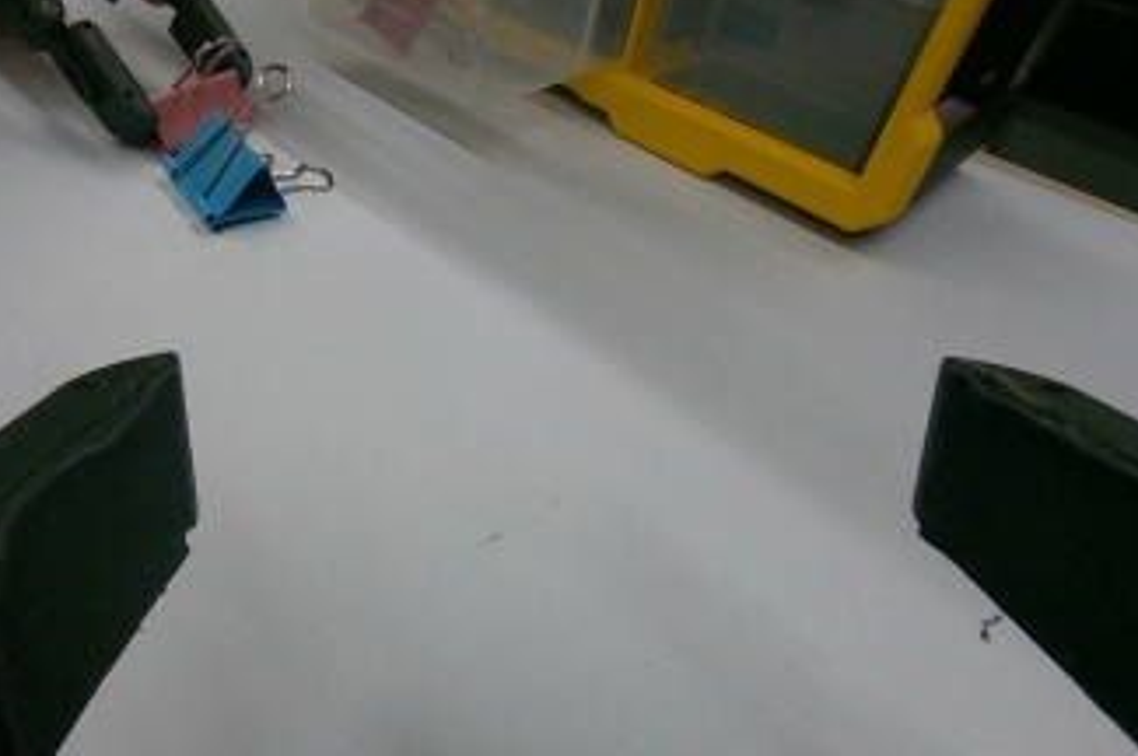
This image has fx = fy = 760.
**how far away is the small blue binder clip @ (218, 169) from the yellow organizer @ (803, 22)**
roughly 22.5 cm

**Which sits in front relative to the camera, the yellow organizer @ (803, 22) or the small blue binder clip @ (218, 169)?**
the small blue binder clip

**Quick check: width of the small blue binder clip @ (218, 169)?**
roughly 2.8 cm

